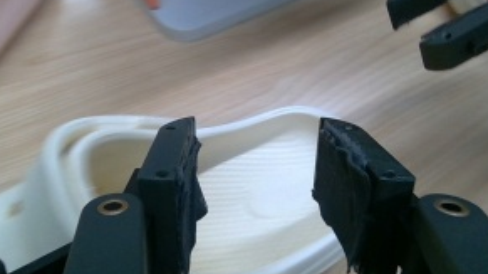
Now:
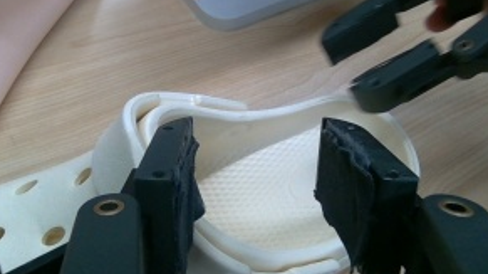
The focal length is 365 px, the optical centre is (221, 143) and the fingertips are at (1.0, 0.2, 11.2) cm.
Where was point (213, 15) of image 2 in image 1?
[173, 27]
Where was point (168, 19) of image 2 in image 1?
[127, 32]
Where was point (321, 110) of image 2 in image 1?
[281, 121]
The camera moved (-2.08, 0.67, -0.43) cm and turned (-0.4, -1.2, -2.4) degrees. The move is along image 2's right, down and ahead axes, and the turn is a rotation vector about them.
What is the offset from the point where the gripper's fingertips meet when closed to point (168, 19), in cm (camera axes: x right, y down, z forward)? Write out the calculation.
In image 1: (127, 32)
Lens distortion: small
Without the rotation = (127, 32) rotated by (0.4, 1.2, 2.4) degrees = (140, 26)
Shift in x = 140 - 168 = -28 px
Pixels from centre = 140 - 221 = -81 px
Depth = (focal length * move right - pixels from centre * move ahead) / shift = (365 * (-2.08) - (-81) * (-0.43)) / (-28) = (-759.2 - 34.83) / (-28) = -794.03 / (-28) = 28.4 cm
Right of the camera = (x - centre x) * depth / focal length = (168 - 221) * 28.4 / 365 = -4.1 cm
Down from the camera = (y - centre y) * depth / focal length = (19 - 143) * 28.4 / 365 = -9.6 cm
Offset = (right, down, depth) - fingertips = (-4.1, -9.6, 28.4) - (1.0, 0.2, 11.2) = (-5.1, -9.8, 17.2) cm
Between the fingers? no
